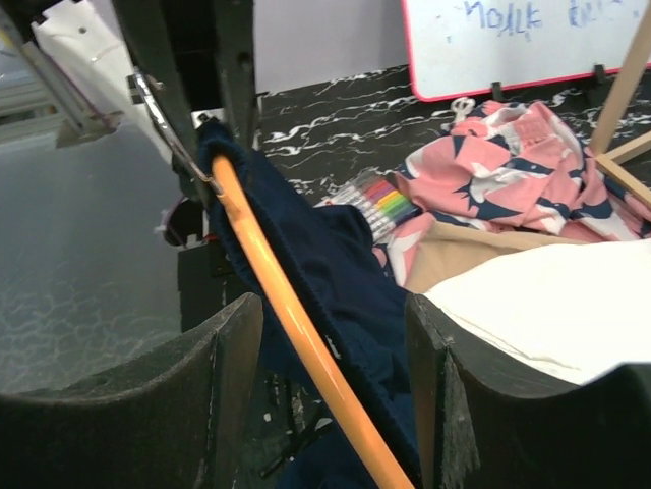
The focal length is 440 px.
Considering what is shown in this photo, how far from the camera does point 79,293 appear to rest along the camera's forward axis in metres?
0.60

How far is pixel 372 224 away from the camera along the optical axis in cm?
56.7

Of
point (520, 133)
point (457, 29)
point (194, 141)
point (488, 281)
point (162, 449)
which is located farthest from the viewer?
point (457, 29)

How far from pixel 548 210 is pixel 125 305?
53.1cm

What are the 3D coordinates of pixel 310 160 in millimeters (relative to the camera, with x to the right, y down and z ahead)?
(-21, -127, 674)

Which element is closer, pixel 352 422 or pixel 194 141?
pixel 352 422

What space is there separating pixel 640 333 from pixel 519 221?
0.559 feet

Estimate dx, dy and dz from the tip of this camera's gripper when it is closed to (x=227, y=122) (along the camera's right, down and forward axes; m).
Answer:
(-0.059, -0.090, 0.112)

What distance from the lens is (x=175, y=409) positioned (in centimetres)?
7.3

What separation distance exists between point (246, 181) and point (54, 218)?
1.873 ft

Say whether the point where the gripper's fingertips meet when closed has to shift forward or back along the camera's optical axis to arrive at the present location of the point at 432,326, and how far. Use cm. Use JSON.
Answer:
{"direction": "back", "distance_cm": 4.7}

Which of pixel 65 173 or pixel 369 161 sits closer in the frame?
pixel 369 161

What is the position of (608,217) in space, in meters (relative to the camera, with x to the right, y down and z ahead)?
(0.343, -0.033, 0.509)

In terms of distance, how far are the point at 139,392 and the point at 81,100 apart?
0.84 m

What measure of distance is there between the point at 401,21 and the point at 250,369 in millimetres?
786

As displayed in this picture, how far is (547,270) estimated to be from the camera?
43.4 cm

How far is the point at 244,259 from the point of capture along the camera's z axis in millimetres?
243

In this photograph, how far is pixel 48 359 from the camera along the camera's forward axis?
1.791 feet

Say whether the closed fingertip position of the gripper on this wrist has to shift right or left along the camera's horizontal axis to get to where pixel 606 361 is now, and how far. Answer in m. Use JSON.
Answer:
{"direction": "right", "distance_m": 0.250}

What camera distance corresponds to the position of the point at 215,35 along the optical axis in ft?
0.83

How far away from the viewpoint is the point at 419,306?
11.6cm

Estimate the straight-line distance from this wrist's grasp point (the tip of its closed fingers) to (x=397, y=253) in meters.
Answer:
0.38

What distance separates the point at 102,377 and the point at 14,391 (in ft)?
1.86

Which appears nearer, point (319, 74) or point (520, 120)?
point (520, 120)

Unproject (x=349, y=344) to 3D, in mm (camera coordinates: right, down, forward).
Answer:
(12, 48, 211)

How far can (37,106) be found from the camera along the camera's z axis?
86.4cm

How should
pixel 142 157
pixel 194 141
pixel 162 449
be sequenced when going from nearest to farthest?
pixel 162 449 < pixel 194 141 < pixel 142 157
